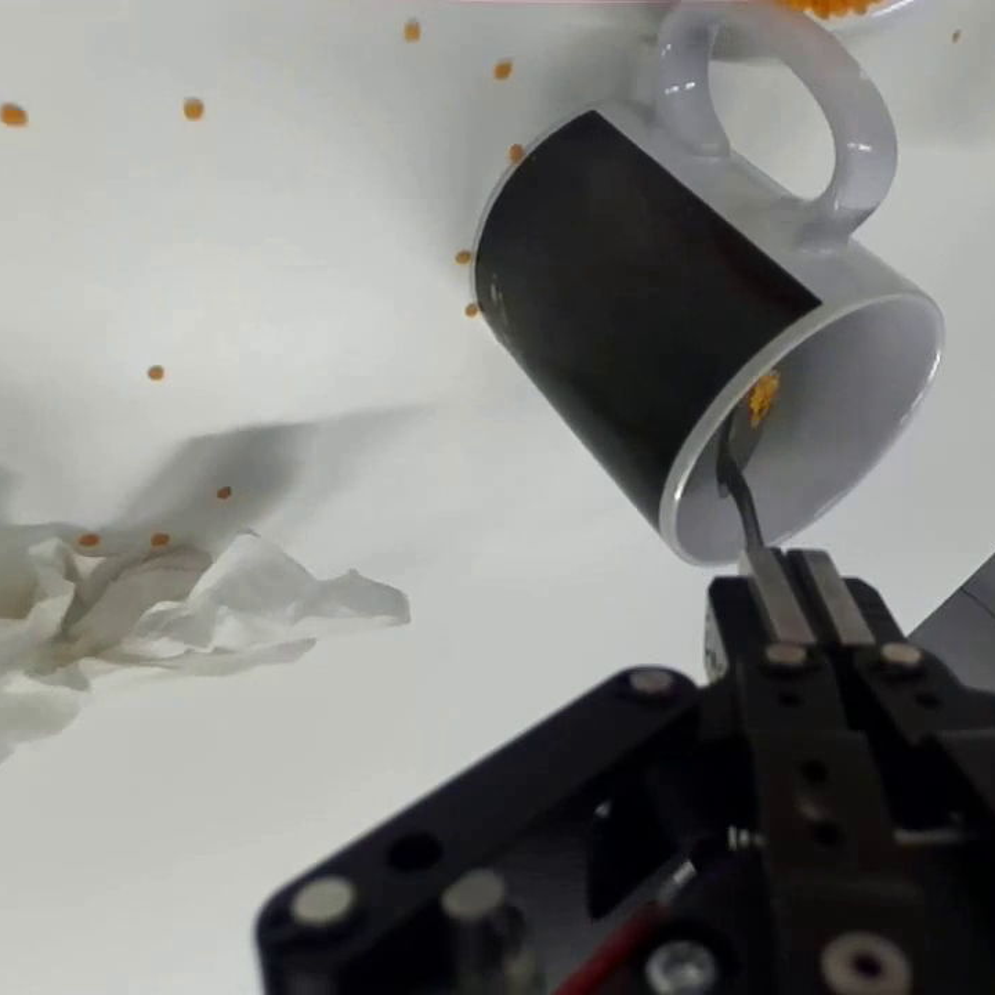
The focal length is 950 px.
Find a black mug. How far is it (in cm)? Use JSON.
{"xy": [691, 306], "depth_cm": 21.2}
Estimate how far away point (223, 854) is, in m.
0.423
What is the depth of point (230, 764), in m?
0.375
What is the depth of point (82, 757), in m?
0.322
